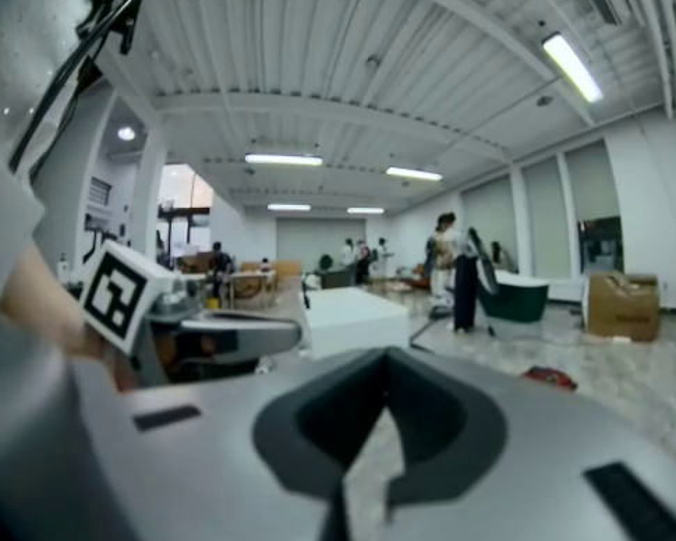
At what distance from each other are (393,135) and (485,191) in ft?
8.501

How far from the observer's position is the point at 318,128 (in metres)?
2.791

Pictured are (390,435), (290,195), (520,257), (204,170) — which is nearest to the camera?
(390,435)

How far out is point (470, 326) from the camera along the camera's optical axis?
226.5cm

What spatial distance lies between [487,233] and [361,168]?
3.181 m

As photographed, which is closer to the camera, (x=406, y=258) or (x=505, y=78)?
(x=505, y=78)

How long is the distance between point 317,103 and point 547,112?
3141 millimetres

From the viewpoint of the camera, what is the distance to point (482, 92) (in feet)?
5.152

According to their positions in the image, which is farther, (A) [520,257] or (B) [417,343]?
(A) [520,257]

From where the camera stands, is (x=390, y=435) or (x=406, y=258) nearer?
(x=390, y=435)

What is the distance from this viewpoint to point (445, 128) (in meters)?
2.451

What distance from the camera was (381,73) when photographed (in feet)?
5.307

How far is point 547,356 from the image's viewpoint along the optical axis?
1230 mm

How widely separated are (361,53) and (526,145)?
3.210 m

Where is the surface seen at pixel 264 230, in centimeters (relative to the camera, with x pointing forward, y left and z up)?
(644.6, 230.7, 118.7)

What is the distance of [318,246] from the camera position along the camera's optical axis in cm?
639.5

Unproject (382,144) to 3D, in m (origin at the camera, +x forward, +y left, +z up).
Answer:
(3.143, -0.696, 2.158)

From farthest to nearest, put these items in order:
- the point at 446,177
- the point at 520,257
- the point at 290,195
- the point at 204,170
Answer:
the point at 290,195
the point at 446,177
the point at 204,170
the point at 520,257

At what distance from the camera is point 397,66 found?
1492 mm

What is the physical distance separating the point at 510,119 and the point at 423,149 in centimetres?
161.5

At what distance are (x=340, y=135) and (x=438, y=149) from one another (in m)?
1.811

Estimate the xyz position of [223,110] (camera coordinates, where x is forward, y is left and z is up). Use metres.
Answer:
(1.975, 1.422, 1.773)

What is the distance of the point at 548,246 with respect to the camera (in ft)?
8.064
